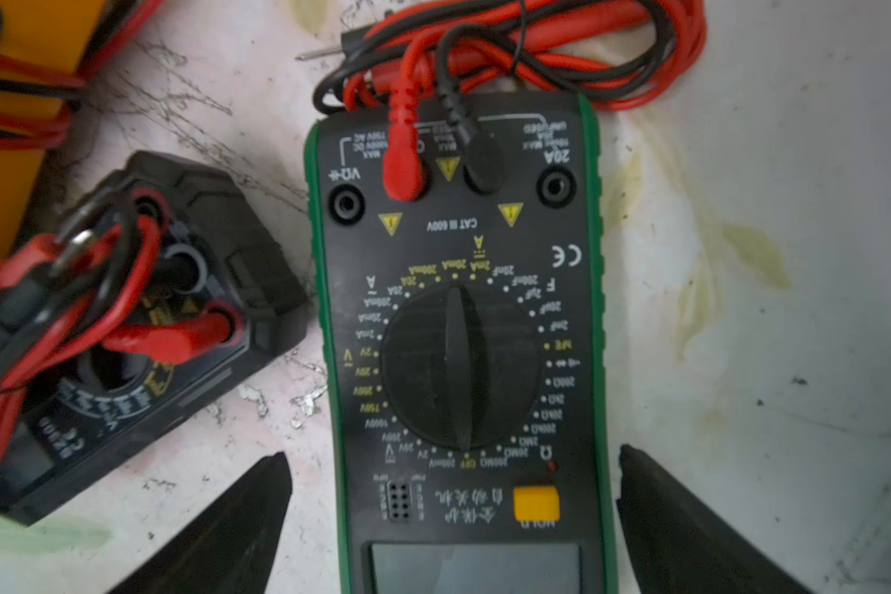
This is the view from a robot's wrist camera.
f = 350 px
(1) Seen from my wrist camera, is the green multimeter at (461, 294) above or below my line, and how far?
Solution: 4.1 cm up
(2) Calculate the tool-frame translation, excluding approach, that aligns the gripper with the red plug at (401, 163).
Solution: 1.2 cm to the left / 7.2 cm up
(3) Find the distance between the green multimeter at (461, 294) and the camera.
Solution: 9.3 cm
(4) How much further along its pointing direction must the tool tip go to reach the level of the red plug at (401, 163)?
Solution: 2.4 cm
